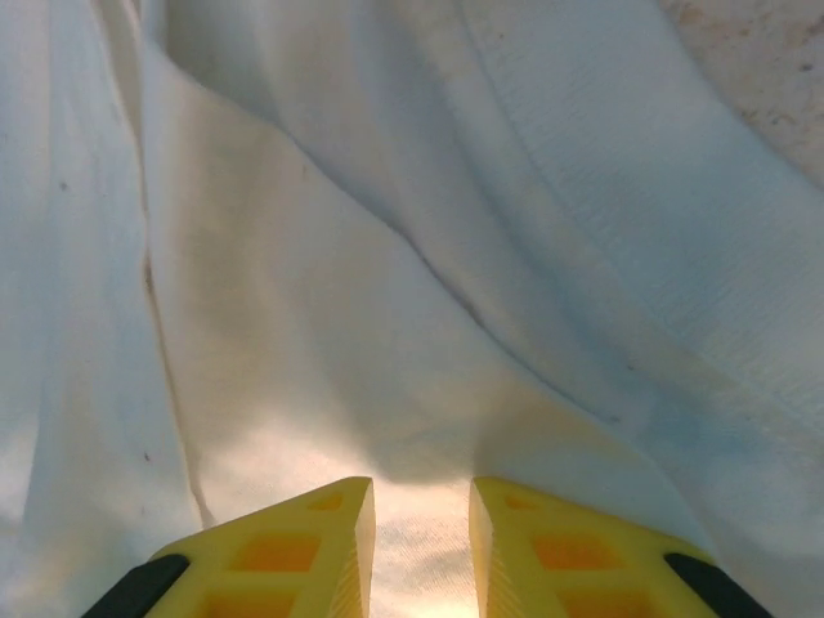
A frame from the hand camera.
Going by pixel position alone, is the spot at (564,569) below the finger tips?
Yes.
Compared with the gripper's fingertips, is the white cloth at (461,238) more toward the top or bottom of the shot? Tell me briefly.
The white cloth at (461,238) is closer to the top edge than the gripper's fingertips.
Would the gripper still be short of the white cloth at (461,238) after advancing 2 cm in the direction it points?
No
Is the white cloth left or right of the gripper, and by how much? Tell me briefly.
Probably 0.6 cm to the right.
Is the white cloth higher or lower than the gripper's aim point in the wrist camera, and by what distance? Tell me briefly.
Should be 4.7 cm up.
